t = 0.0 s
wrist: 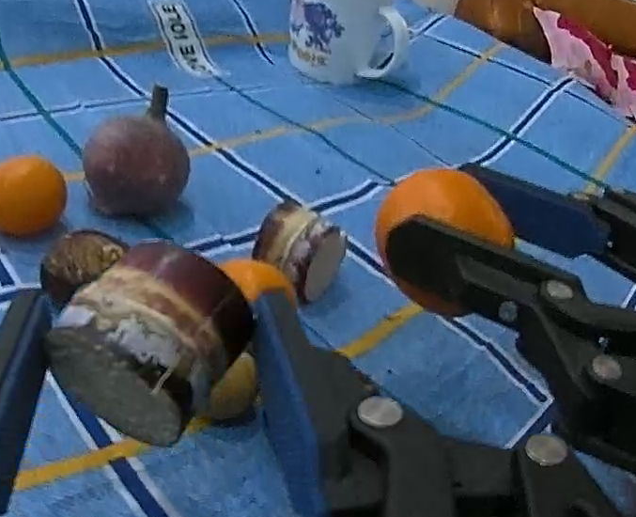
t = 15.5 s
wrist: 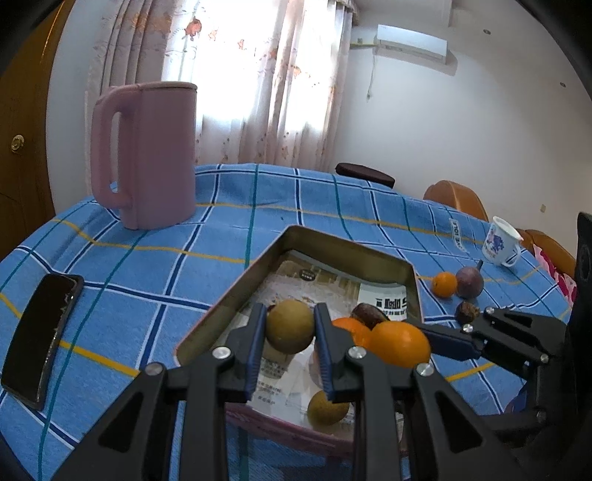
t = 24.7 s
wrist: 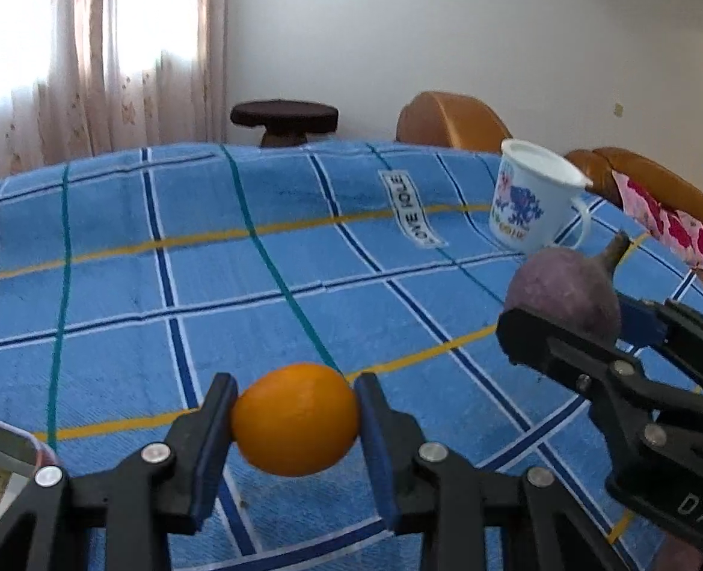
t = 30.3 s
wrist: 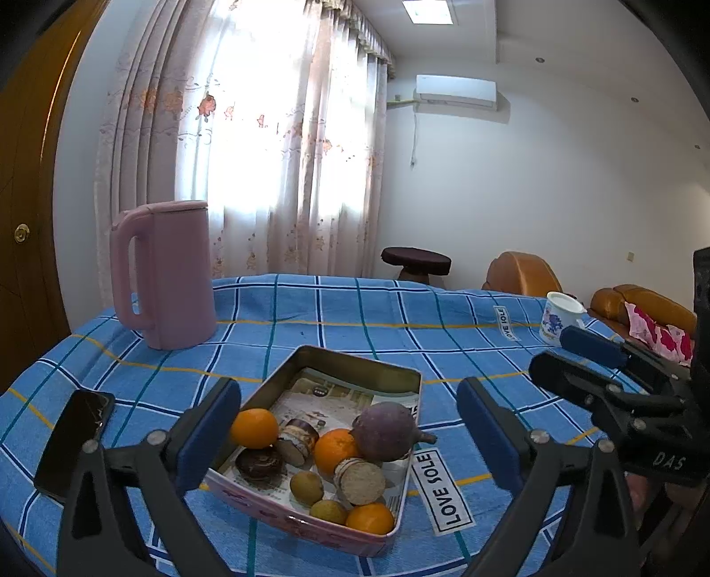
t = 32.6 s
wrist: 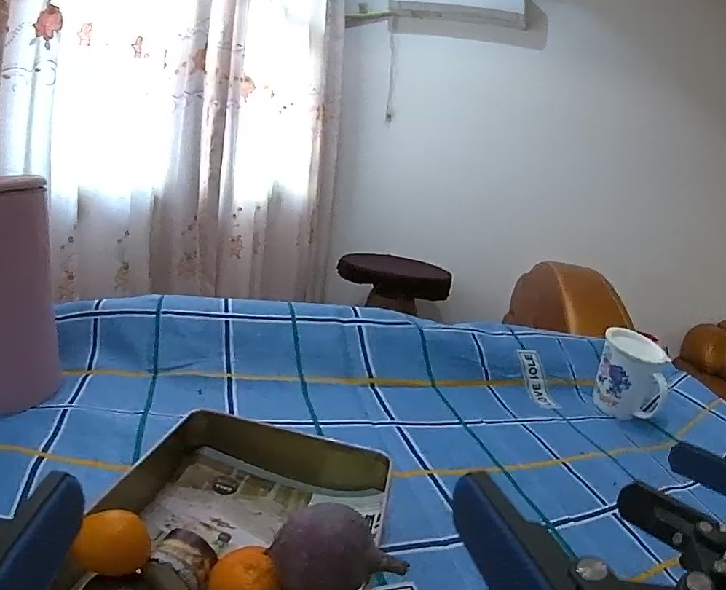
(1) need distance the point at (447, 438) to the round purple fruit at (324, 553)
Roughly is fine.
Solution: 10 inches
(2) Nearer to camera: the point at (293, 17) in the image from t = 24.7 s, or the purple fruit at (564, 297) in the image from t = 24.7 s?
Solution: the purple fruit at (564, 297) in the image from t = 24.7 s
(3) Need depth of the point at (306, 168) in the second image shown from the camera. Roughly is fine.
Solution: 82 inches
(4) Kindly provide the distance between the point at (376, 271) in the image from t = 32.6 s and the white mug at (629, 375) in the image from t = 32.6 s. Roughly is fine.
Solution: 68 inches
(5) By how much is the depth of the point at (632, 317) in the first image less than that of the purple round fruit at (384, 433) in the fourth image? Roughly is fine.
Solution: 2 inches
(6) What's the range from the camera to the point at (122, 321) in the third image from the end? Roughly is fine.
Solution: 8 inches
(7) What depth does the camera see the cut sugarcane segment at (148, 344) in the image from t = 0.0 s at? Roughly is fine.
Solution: 4 inches
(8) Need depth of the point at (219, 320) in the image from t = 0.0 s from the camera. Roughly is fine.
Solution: 4 inches
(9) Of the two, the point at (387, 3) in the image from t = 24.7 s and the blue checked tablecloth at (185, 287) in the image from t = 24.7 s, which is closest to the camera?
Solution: the blue checked tablecloth at (185, 287) in the image from t = 24.7 s
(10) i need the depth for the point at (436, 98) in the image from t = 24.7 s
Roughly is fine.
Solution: 51 inches
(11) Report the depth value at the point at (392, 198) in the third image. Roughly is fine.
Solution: 14 inches
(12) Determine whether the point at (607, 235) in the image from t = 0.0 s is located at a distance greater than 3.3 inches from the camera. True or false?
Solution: true
